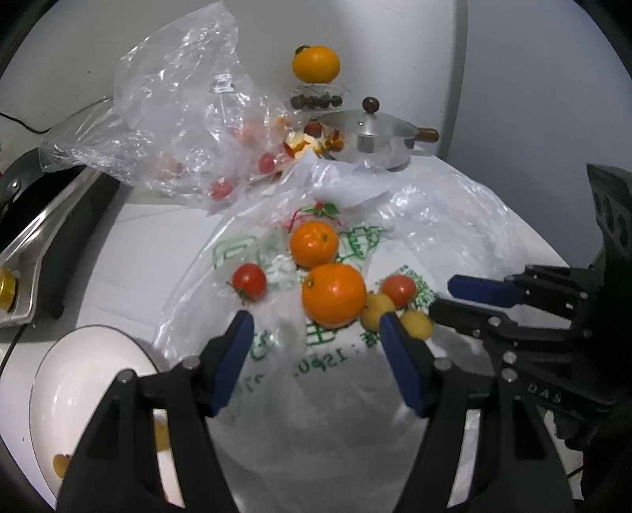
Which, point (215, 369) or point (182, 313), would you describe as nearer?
point (215, 369)

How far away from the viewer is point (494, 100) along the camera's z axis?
0.344 m

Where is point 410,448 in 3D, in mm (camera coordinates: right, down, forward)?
(59, 119, 105)

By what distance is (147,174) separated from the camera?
25.8 centimetres

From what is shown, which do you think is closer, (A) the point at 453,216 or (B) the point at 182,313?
(B) the point at 182,313

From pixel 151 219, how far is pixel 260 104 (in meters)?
0.213

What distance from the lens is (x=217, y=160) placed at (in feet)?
0.828

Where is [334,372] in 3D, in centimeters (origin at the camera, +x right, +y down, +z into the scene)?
(1.3, 7.7, 14.6)

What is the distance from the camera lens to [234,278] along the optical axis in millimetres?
171

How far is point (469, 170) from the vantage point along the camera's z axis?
0.496 meters

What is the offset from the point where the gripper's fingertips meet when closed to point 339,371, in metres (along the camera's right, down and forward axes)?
(0.017, 0.042, 0.016)

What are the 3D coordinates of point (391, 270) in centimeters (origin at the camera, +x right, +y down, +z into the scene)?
(6.9, 1.3, 21.0)

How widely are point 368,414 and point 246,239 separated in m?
0.153

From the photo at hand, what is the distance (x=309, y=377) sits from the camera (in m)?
0.144

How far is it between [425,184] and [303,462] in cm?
25.8

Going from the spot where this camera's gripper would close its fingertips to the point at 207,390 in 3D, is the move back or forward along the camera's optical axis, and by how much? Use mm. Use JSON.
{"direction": "back", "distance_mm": 65}

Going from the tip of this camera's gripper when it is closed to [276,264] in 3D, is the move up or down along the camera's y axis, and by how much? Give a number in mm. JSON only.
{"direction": "up", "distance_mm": 26}

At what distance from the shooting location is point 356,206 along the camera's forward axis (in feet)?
0.691

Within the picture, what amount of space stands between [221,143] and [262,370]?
0.238m

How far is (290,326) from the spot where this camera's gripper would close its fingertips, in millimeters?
46

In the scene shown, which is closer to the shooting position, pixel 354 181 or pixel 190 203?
pixel 354 181

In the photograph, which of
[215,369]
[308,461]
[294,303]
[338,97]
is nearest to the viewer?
[215,369]

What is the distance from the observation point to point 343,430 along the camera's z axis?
0.117 m

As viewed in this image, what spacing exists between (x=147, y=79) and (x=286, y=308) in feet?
0.906

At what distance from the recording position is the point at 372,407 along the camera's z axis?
0.419 feet

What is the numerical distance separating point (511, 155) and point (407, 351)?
555 mm

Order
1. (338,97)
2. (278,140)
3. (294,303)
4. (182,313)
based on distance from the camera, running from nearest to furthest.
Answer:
(182,313) → (294,303) → (278,140) → (338,97)
